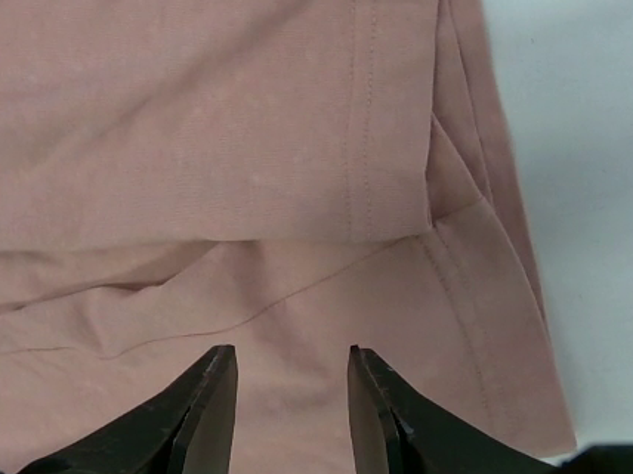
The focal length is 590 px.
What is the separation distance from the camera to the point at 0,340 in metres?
0.225

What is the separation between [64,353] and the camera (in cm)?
22.4

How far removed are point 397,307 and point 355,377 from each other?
82 mm

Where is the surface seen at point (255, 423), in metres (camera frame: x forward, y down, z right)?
(0.224, 0.073, -0.024)

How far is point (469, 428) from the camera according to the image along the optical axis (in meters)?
0.089

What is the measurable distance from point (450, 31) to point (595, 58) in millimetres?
45

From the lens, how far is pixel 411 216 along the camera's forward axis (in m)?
0.193

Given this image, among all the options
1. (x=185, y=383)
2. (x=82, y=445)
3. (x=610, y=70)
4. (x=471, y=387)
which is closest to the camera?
(x=82, y=445)

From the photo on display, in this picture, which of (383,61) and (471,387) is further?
(471,387)

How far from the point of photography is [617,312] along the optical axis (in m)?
0.203

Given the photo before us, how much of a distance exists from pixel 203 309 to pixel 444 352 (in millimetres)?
89

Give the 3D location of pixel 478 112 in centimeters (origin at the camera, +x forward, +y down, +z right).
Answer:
(19.1, -3.9, 5.2)

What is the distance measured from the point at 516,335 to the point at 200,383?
0.131 metres

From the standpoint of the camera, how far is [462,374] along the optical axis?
21.1cm

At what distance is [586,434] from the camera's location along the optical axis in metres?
0.214

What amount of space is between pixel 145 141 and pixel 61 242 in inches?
2.04

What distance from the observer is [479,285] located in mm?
202

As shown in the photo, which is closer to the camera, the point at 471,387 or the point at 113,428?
the point at 113,428

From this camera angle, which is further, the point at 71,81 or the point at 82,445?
the point at 71,81

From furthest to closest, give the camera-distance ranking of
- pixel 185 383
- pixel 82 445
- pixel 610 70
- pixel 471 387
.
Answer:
pixel 471 387 → pixel 610 70 → pixel 185 383 → pixel 82 445

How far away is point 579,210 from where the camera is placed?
19.6cm

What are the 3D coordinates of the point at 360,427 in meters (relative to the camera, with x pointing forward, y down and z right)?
(0.117, 0.039, 0.009)

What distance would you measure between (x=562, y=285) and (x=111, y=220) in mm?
161
